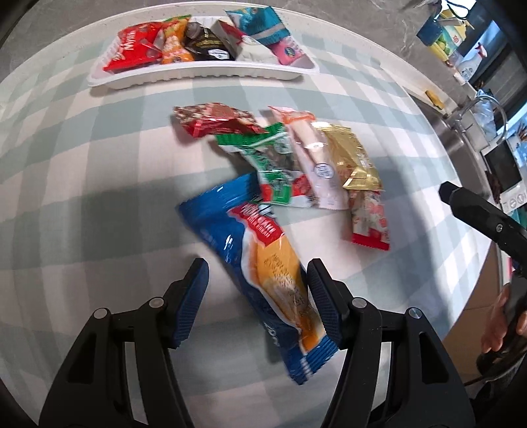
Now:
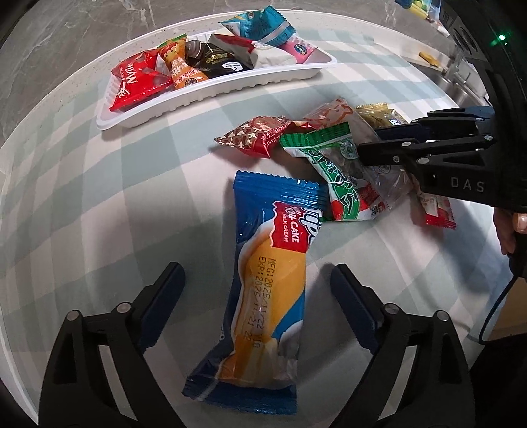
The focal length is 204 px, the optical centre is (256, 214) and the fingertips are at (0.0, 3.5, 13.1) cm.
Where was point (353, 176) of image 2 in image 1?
[288, 169]
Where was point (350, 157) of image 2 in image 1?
[283, 152]
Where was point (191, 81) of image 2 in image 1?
[176, 59]
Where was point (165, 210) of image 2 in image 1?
[115, 168]
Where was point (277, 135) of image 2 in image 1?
[216, 127]
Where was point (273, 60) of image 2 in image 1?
[255, 56]
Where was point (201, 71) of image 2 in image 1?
[190, 53]
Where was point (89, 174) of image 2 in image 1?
[68, 123]
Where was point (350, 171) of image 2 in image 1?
[285, 165]
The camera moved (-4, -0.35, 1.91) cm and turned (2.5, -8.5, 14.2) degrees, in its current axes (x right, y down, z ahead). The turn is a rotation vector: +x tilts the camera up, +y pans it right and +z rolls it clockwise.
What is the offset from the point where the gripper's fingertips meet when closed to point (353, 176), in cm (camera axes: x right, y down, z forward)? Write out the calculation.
In image 1: (288, 169)
Lens distortion: too large to triangulate
Estimated depth: about 14.8 cm
Right of the camera: about 7.8 cm
Down from the camera: about -3.0 cm
From the fingertips = (right, down, depth) - fingertips = (7.8, -3.0, 14.8) - (0.0, 3.5, 13.1) = (7.8, -6.5, 1.7) cm
If I closed now, would that point be between the fingertips? no
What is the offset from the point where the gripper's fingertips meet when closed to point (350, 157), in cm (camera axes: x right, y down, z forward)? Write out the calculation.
In image 1: (283, 152)
Lens distortion: too large to triangulate
Estimated depth: about 15.1 cm
Right of the camera: about 7.8 cm
Down from the camera: about -4.7 cm
From the fingertips = (right, down, depth) - fingertips = (7.8, -4.7, 15.1) - (0.0, 3.5, 13.1) = (7.8, -8.2, 2.0) cm
If I closed now, would that point be between the fingertips? no
